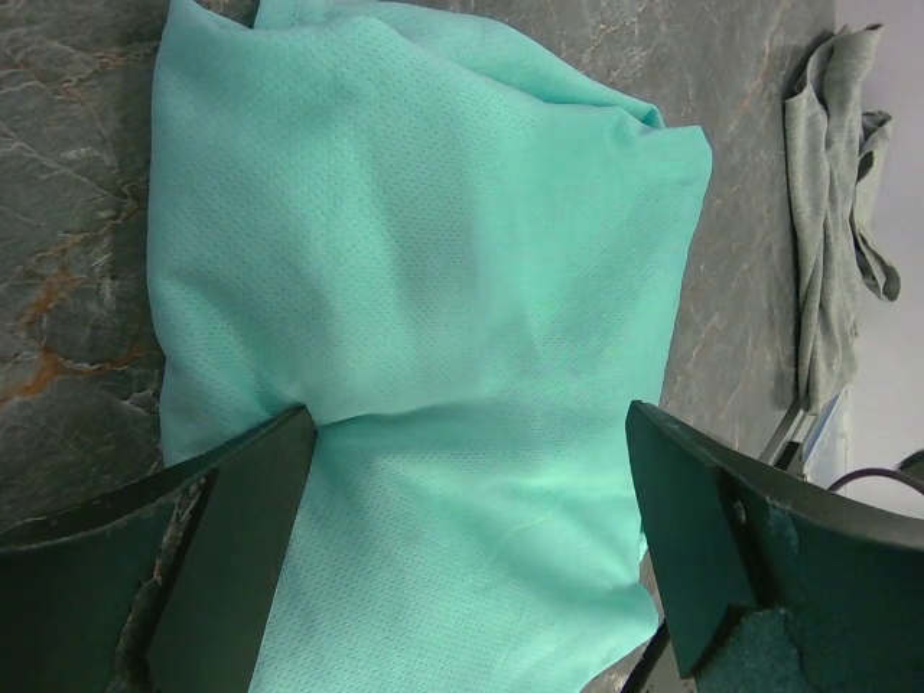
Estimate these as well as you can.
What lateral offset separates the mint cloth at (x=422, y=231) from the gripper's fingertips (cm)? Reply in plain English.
The lateral offset of the mint cloth at (x=422, y=231) from the gripper fingertips is 0.9 centimetres to the left.
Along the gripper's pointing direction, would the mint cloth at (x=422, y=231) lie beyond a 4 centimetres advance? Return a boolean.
false
